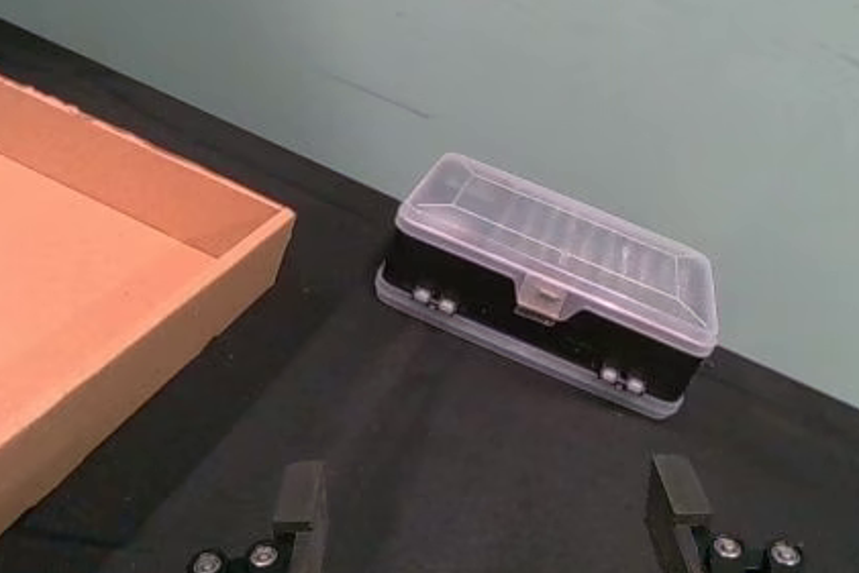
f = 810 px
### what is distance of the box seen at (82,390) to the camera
230 mm

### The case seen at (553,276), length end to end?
151 mm

